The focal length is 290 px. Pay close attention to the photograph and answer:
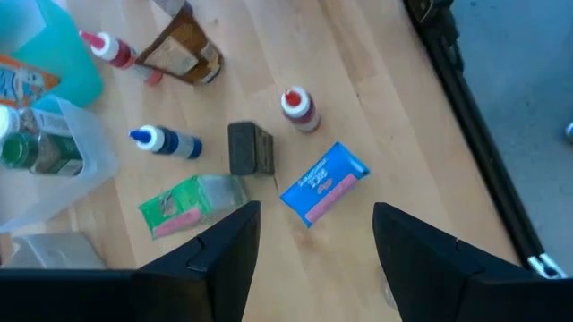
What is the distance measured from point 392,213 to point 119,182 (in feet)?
1.475

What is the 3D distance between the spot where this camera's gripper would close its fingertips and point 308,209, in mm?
139

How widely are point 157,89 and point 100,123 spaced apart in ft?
0.360

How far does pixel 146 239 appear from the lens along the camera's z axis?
1.376 feet

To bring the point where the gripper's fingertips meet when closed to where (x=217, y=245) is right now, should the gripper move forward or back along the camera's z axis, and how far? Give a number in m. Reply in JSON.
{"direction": "back", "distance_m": 0.040}

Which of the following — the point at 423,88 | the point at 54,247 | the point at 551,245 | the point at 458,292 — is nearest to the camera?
the point at 458,292

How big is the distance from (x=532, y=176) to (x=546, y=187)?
58 millimetres

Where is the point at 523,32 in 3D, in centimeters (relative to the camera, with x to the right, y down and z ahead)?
(88.9, -49.9, 108.9)

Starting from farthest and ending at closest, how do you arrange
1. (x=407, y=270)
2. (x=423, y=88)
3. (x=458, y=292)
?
(x=423, y=88)
(x=407, y=270)
(x=458, y=292)

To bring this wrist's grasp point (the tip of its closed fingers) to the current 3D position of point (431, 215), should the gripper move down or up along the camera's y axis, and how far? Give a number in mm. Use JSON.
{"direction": "down", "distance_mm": 42}

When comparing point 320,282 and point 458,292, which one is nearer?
point 458,292

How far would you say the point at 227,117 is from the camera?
40.7 centimetres

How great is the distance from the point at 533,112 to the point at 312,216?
122.6cm

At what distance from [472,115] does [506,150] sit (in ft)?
3.091

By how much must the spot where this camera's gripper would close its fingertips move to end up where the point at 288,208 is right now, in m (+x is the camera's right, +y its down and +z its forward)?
(-0.011, 0.040, 0.270)

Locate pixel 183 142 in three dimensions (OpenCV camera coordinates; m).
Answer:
(-0.133, -0.027, 0.364)

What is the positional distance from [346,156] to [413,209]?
158mm

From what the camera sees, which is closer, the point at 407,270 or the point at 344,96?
the point at 407,270

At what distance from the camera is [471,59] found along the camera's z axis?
112.3 centimetres

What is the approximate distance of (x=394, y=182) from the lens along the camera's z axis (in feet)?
1.164

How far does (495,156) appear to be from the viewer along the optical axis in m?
0.335

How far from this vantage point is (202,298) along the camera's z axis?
5.6cm

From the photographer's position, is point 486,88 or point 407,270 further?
point 486,88

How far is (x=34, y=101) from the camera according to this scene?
427mm

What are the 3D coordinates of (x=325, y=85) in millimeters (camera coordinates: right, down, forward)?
(48, -104, 382)

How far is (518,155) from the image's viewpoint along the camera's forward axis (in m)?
1.062

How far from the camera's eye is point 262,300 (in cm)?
37.7
